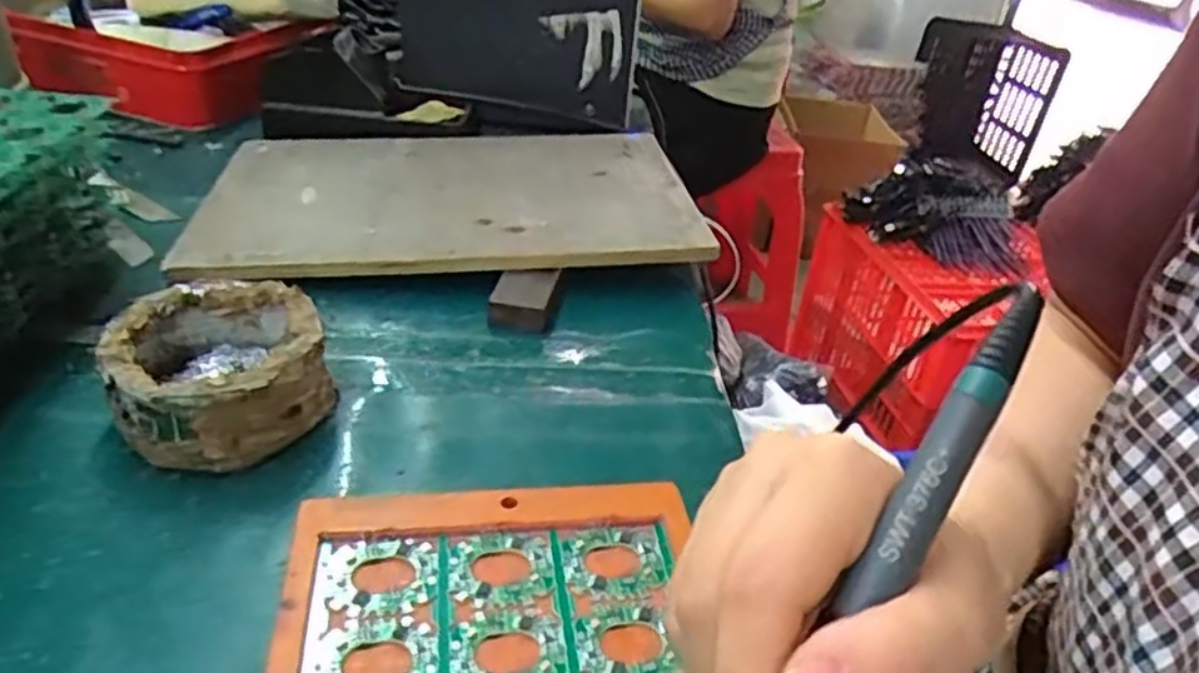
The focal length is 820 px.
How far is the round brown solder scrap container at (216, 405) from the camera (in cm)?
34.4
